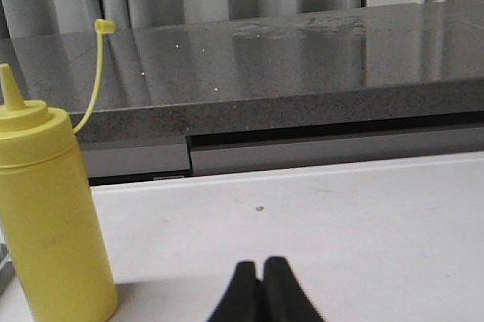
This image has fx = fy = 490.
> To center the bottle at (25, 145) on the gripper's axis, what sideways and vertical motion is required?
15 cm to the left and 3 cm down.
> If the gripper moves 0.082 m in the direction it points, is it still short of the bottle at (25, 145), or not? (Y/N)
Y.
